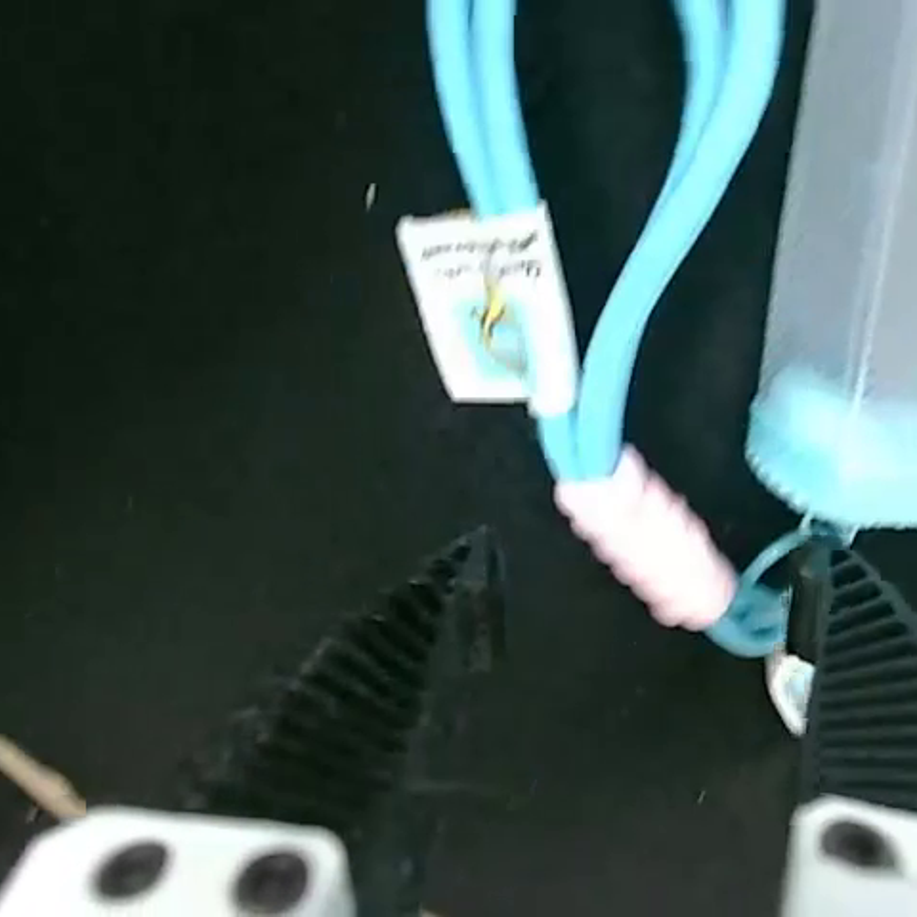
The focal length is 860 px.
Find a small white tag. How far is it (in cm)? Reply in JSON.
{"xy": [488, 285], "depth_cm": 13.7}
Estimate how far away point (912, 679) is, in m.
0.097
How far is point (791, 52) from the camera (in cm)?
12.6
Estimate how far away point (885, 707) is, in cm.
9.3
